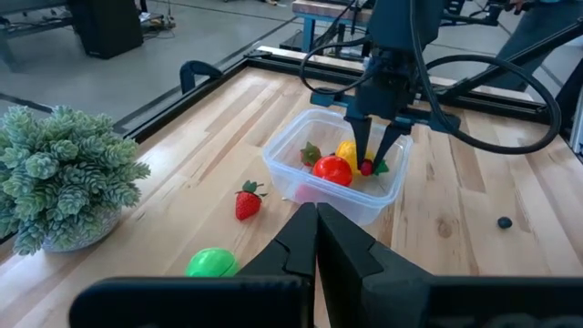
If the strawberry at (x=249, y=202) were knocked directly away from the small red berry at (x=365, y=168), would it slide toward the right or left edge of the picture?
Left

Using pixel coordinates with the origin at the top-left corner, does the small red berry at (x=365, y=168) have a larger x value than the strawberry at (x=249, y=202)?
Yes

